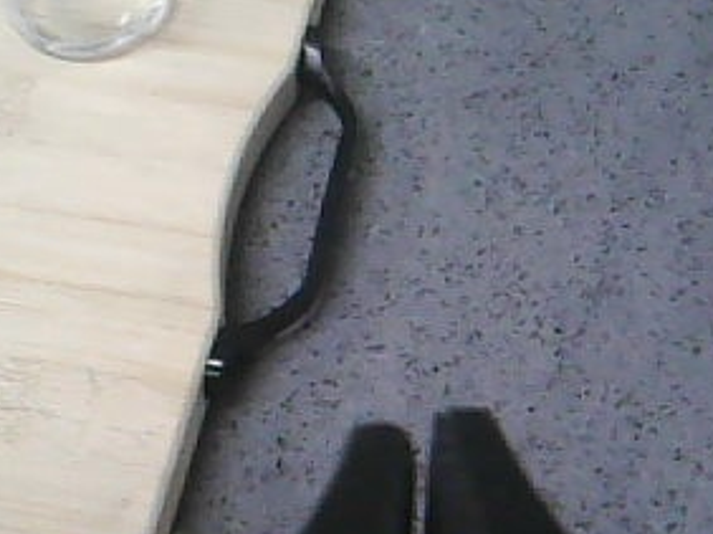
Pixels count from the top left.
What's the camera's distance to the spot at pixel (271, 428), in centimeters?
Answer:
29.8 cm
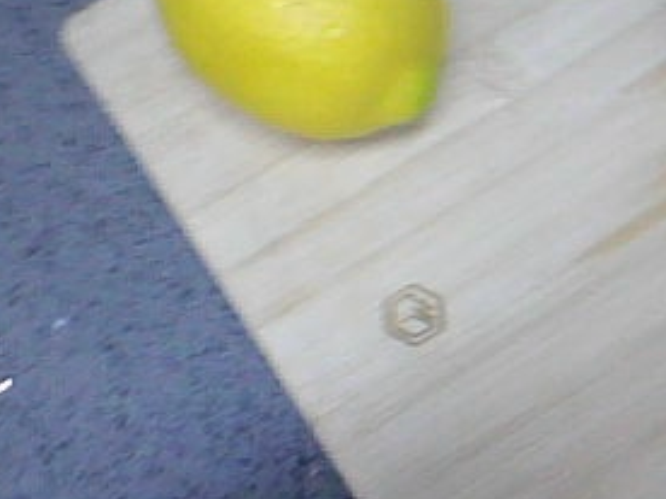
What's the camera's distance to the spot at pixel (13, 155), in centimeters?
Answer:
36.9 cm
